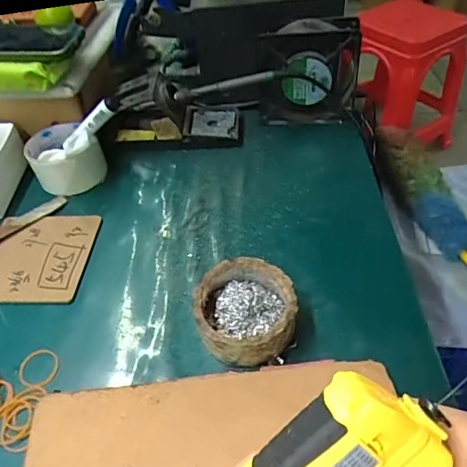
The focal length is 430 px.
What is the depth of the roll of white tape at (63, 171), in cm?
52.0
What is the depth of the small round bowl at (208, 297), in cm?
35.8
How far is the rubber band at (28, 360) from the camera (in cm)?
35.4
